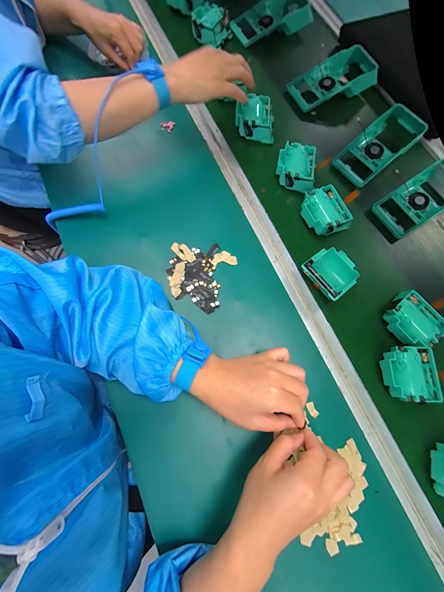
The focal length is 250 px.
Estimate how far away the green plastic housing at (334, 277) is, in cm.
40.2
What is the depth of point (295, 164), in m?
0.44
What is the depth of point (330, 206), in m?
0.42
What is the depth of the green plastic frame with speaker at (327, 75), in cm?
54.9
